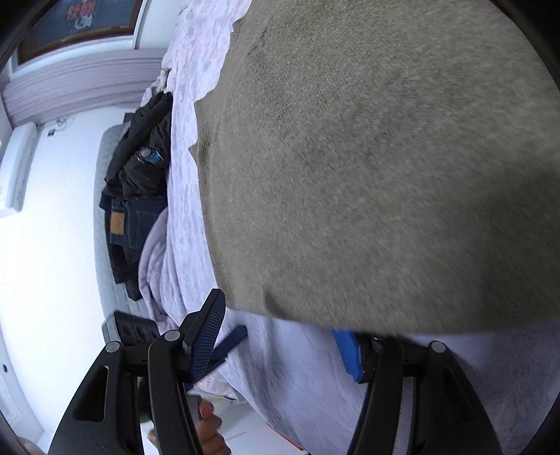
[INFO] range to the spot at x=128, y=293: 90 centimetres
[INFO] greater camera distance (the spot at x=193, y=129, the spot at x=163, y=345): the spot at x=193, y=129
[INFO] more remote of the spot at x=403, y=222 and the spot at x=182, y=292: the spot at x=182, y=292
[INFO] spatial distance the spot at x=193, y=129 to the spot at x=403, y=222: 38 centimetres
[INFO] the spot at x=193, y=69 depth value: 31 centimetres
